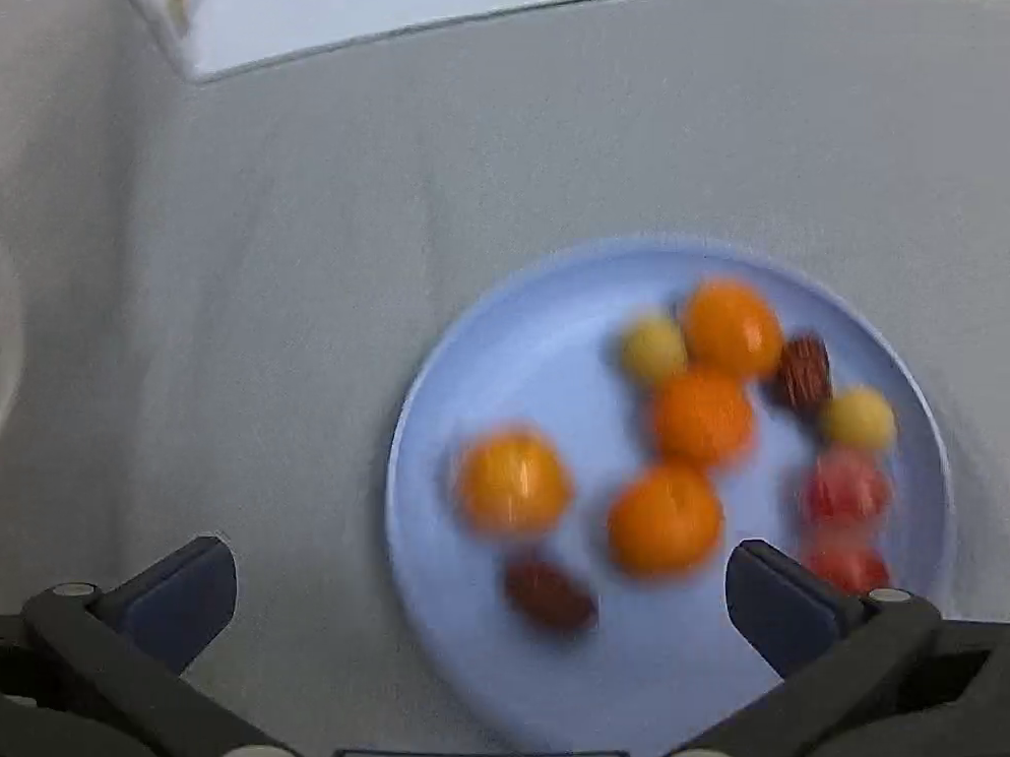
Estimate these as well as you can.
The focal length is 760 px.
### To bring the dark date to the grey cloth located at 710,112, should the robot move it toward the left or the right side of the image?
Right

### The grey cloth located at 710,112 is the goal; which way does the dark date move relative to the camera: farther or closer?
Farther

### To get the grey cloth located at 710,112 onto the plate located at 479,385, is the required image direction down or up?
Down

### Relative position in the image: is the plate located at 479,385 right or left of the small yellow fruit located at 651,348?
Left

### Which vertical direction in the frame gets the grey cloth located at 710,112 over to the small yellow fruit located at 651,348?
Down

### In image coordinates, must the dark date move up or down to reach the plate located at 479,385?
Up

